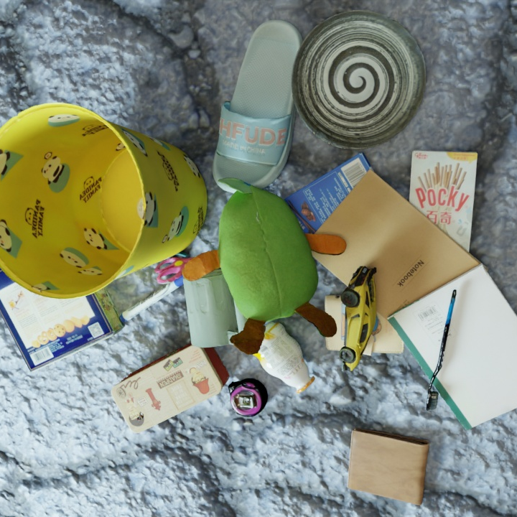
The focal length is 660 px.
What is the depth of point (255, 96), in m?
0.875
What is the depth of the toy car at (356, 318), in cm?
90.2
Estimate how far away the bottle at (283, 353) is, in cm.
97.7
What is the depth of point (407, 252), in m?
0.903
